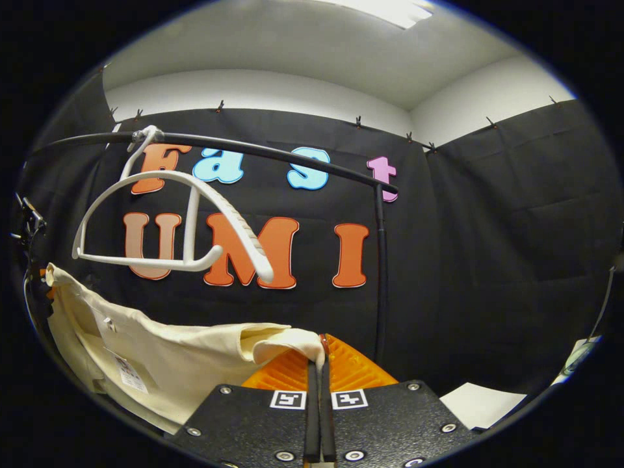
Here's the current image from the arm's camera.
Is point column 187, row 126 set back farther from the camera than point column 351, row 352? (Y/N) Y
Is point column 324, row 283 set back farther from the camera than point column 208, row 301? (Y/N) Y
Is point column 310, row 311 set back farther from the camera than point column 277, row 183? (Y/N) N
